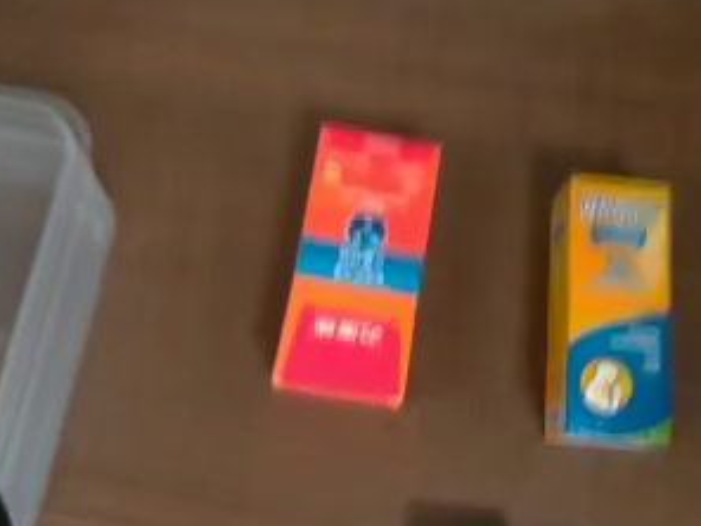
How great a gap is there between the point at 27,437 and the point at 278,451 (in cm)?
12.6

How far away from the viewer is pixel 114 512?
1.356 feet

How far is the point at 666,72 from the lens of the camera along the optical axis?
48.7cm

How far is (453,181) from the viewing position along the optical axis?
46.5 cm

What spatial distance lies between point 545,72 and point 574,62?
0.068 ft

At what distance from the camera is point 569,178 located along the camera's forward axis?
0.43 meters

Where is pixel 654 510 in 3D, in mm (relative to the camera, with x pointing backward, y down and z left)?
(-417, 137, -168)

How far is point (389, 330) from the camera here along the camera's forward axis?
40.1cm

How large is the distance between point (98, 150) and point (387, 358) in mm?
218

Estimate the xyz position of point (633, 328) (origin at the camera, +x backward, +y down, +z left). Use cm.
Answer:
(-39.9, 3.4, -15.0)

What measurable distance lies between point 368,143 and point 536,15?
0.533ft

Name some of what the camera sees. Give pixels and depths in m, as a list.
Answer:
- orange box [361,266]: 0.409 m

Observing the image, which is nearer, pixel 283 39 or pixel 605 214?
pixel 605 214

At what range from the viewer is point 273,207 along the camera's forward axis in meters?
0.46

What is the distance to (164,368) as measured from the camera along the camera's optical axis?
1.423 ft

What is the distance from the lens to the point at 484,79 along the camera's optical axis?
0.48 metres

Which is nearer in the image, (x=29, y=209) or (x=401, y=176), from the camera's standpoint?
(x=401, y=176)

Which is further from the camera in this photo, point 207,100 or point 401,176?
point 207,100
